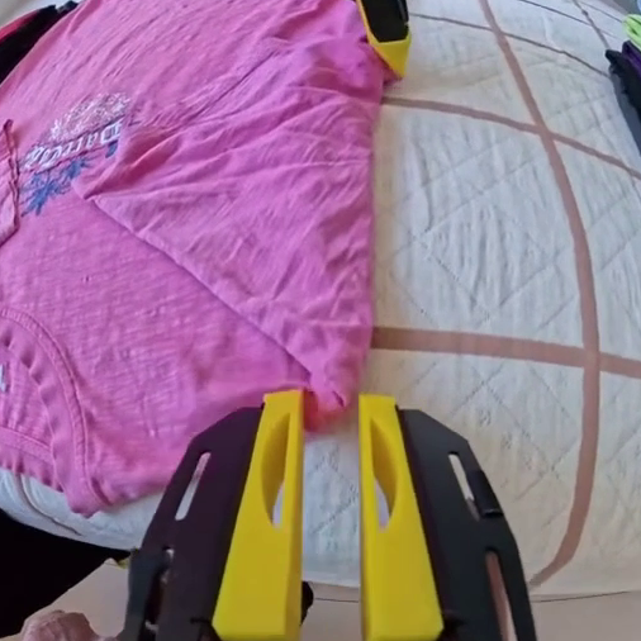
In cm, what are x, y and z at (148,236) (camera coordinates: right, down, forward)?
(-10.5, -5.8, 21.3)

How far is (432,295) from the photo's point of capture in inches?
7.57

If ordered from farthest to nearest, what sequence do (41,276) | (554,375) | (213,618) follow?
(41,276) → (554,375) → (213,618)

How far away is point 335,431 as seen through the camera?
0.562ft

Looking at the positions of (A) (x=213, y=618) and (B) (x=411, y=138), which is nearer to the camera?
(A) (x=213, y=618)

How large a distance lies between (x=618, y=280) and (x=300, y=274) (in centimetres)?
20.5

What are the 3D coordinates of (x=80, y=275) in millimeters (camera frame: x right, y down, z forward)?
(-157, -41, 213)

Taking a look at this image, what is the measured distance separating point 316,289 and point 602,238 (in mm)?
200

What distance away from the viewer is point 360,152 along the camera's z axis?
21.7 cm

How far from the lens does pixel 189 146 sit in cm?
23.5

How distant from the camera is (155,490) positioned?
0.553 feet

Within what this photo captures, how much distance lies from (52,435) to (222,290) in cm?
14.1

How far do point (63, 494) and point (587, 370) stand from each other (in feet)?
1.101

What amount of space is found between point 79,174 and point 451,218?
0.276 m

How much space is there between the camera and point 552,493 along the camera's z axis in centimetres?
15.1

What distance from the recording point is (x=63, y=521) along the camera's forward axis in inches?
7.52

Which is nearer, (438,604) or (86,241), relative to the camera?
(438,604)

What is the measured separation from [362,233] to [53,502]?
0.855 feet

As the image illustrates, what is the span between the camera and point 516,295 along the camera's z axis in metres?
0.189

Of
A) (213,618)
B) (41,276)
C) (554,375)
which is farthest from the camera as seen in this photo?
(41,276)

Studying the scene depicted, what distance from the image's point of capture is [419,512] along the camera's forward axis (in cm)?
7.0

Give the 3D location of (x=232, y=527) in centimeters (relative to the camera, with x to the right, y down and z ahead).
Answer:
(-2.0, 4.4, 6.7)
